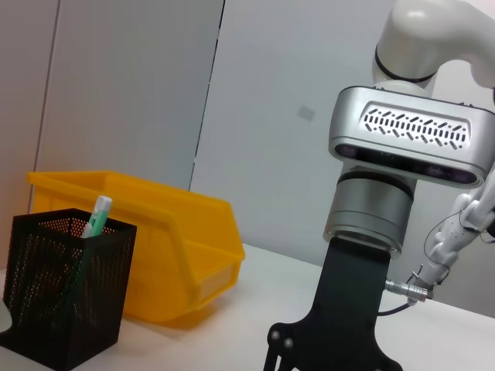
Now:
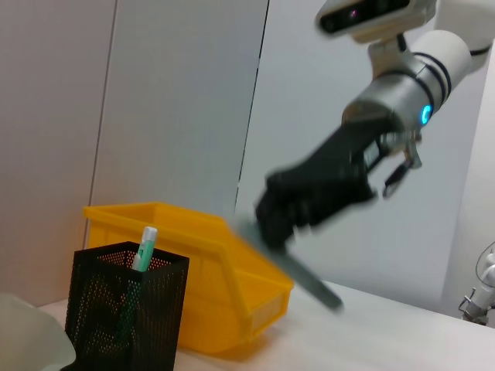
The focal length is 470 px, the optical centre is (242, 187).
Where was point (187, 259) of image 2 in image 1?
[135, 227]
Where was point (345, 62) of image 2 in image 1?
[306, 35]
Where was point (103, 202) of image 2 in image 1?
[50, 167]
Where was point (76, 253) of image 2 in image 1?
[15, 218]
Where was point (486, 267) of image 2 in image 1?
[435, 243]
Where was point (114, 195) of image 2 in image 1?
[61, 161]
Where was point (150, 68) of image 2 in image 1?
[103, 29]
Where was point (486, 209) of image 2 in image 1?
[436, 188]
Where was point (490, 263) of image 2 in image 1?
[437, 240]
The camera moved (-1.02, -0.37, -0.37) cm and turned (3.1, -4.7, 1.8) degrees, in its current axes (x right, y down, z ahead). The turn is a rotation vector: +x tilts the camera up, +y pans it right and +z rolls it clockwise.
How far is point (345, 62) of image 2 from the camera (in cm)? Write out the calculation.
Match in image 1: (306, 35)
Lens distortion: small
With the camera's turn undone = (306, 35) rotated by (-3.1, 4.7, -1.8) degrees = (340, 58)
Shift in x = 340 - 345 = -5 px, too small to triangulate
Depth by eye ~ 86.4 cm
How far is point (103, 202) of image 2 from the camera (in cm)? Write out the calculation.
Match in image 1: (50, 167)
Lens distortion: small
With the camera's turn undone = (50, 167) rotated by (-3.1, 4.7, -1.8) degrees = (94, 198)
Shift in x = 94 - 103 = -9 px, too small to triangulate
Depth by eye ~ 60.7 cm
